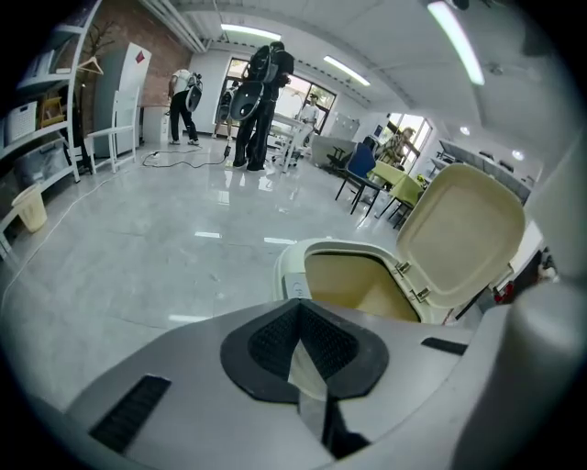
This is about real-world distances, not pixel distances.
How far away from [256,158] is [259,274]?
4.802ft

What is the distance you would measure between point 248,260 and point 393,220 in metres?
2.71

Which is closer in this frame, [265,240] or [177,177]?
[265,240]

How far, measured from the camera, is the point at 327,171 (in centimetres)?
397.0

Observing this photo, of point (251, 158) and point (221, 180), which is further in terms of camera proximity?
point (251, 158)

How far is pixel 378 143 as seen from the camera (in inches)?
170.95

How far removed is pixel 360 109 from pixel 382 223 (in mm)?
4617

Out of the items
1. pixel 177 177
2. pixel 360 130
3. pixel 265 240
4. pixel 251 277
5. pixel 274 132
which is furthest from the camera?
pixel 360 130

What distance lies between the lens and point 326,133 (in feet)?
13.55

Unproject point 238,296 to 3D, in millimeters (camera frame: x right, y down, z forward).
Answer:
(-227, 245, 492)

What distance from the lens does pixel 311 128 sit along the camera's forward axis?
87.51 inches

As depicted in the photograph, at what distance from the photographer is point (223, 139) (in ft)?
10.55

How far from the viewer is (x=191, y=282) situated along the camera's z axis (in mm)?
451

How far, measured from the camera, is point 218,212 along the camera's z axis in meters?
0.82

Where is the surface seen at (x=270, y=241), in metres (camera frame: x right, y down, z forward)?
(-0.155, 0.049, 0.790)

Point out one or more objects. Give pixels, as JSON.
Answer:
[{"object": "lid", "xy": [463, 229]}]

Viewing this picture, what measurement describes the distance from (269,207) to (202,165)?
106.3 centimetres

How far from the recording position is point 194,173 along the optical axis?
112.1 cm
